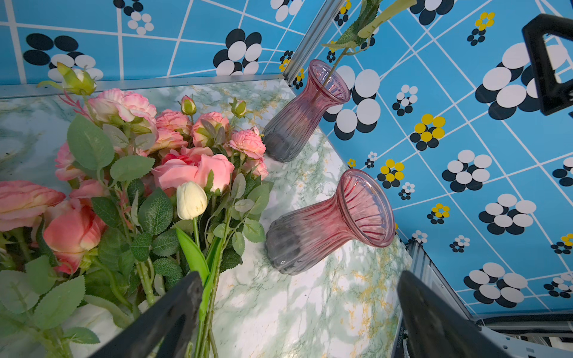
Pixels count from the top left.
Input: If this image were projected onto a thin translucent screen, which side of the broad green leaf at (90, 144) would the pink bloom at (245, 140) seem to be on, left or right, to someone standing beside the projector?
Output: right
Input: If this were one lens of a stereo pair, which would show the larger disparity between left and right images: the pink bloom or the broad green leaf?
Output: the broad green leaf
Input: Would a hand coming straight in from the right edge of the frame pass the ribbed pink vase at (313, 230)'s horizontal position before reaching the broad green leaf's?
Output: yes
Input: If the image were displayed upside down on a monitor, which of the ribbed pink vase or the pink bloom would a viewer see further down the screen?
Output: the pink bloom
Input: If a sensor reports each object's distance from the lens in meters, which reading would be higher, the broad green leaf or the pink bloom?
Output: the pink bloom
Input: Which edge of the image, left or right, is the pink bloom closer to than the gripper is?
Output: left
